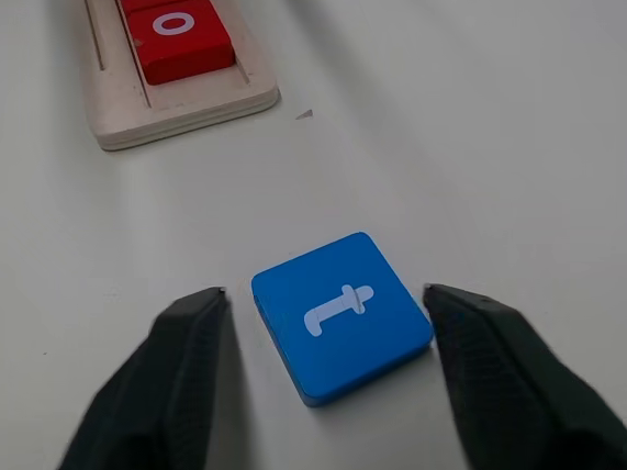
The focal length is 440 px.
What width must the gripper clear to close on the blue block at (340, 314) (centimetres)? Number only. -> 3.3
